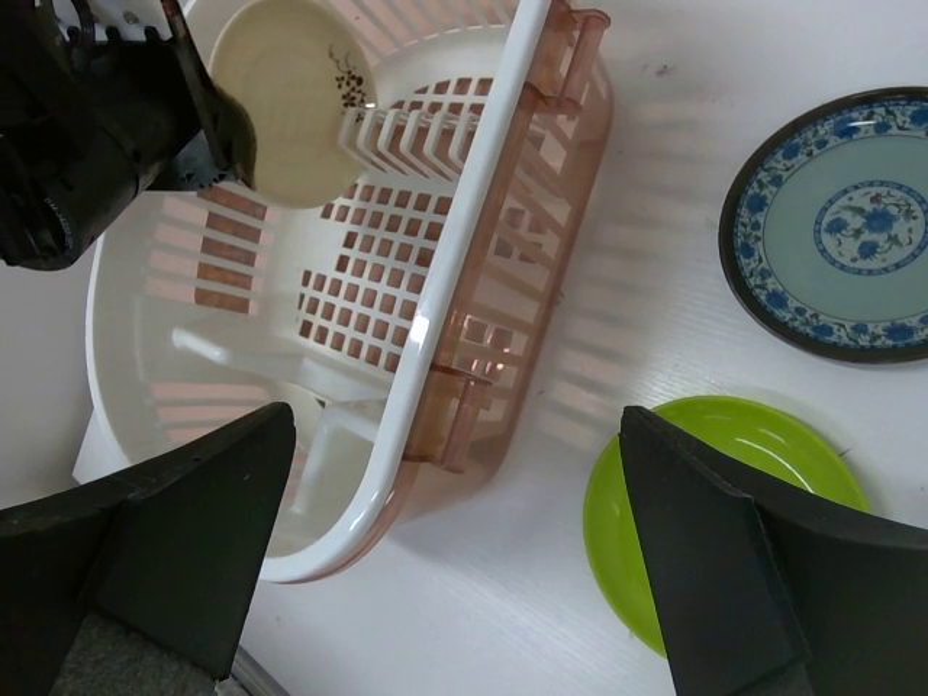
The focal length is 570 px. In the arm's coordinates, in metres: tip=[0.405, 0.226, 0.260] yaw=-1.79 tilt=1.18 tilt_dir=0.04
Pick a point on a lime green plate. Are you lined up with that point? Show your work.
Lime green plate: pixel (756, 434)
Where the gripper would land if lowered vertically: (674, 454)
Error right in the picture ~ 0.048 m
Error up in the picture ~ 0.010 m
Picture right, in the arm's axes = (cos(yaw), sin(yaw)) = (cos(-1.79), sin(-1.79)) = (-0.217, -0.976)
Picture up, in the arm's axes = (-sin(yaw), cos(yaw)) = (0.976, -0.217)
Move = error right * picture right + error up * picture up = 0.048 * (-0.217, -0.976) + 0.010 * (0.976, -0.217) = (-0.001, -0.049) m
Goal = tip + move = (0.405, 0.226) + (-0.001, -0.049) = (0.404, 0.177) m
Length of the move = sqrt((-0.001)**2 + (-0.049)**2) = 0.049 m
Lined up (within 0.02 m)? 0.049 >= 0.02, so no
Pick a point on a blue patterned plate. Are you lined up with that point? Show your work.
Blue patterned plate: pixel (822, 238)
Where the gripper would land if lowered vertically: (674, 454)
Error right in the picture ~ 0.093 m
Error up in the picture ~ 0.119 m
Picture right, in the arm's axes = (cos(yaw), sin(yaw)) = (cos(-1.79), sin(-1.79)) = (-0.217, -0.976)
Picture up, in the arm's axes = (-sin(yaw), cos(yaw)) = (0.976, -0.217)
Move = error right * picture right + error up * picture up = 0.093 * (-0.217, -0.976) + 0.119 * (0.976, -0.217) = (0.096, -0.117) m
Goal = tip + move = (0.405, 0.226) + (0.096, -0.117) = (0.501, 0.109) m
Length of the move = sqrt(0.096**2 + (-0.117)**2) = 0.151 m
Lined up (within 0.02 m)? 0.151 >= 0.02, so no
